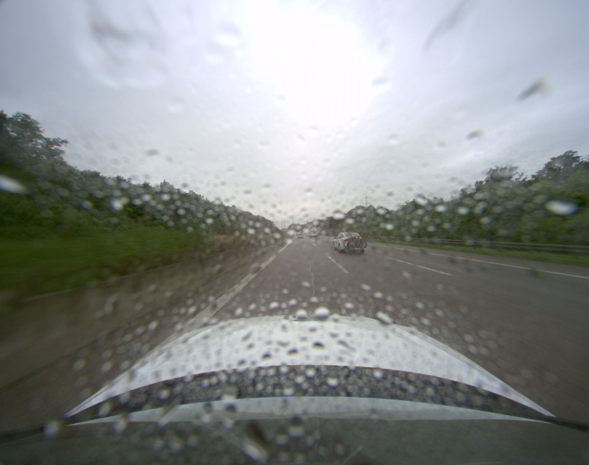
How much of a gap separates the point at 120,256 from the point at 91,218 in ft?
2.50

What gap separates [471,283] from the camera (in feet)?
21.8

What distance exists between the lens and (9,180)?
36.8 m

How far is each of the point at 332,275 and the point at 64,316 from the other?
6.81 m

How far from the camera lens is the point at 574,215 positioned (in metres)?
15.1

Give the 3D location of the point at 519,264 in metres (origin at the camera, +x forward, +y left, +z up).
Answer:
(10.25, -10.26, -1.52)

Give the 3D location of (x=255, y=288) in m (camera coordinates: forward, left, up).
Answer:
(6.21, 1.21, -1.59)

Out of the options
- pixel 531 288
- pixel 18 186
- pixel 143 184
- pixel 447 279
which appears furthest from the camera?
pixel 143 184

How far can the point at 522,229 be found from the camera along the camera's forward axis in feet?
52.8

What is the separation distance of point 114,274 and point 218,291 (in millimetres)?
2423

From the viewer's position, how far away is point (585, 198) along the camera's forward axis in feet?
47.6

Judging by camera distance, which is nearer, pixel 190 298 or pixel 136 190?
pixel 190 298

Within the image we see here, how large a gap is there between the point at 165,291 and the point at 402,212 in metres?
50.6

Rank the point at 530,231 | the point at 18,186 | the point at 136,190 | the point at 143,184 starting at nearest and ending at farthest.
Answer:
the point at 530,231 → the point at 18,186 → the point at 136,190 → the point at 143,184

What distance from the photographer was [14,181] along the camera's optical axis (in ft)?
129

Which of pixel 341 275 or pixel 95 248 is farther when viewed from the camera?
pixel 341 275

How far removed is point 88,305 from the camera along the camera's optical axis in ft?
10.5

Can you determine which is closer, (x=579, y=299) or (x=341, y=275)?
(x=579, y=299)

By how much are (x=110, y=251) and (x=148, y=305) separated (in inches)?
48.3

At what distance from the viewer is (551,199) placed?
55.8 ft

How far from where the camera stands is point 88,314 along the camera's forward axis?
3.22 metres

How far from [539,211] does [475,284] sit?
1737 centimetres

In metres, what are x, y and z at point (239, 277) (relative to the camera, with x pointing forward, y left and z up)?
(7.70, 2.08, -1.61)
